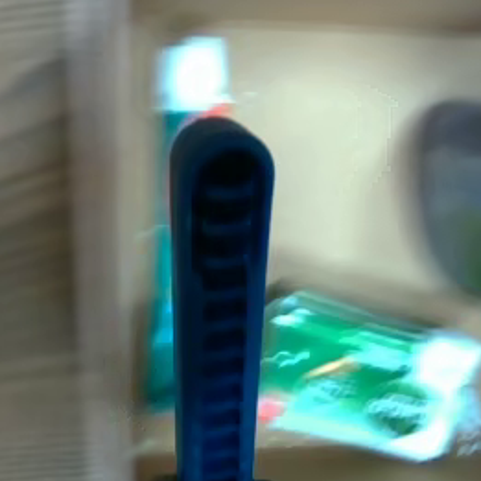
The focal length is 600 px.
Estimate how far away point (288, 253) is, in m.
0.254
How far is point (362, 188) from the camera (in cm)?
25.0
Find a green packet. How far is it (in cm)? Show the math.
Pixel: (365, 375)
Endpoints: (359, 444), (387, 320)
Size in pixels = sqrt((387 - 359)^2 + (444 - 320)^2) = 127 px
Physical size ≈ 5.3 cm
Distance from the camera = focal length * physical size / size in pixels = 600 * 5.3 / 127 = 25.0 cm
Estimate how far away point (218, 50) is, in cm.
23.0
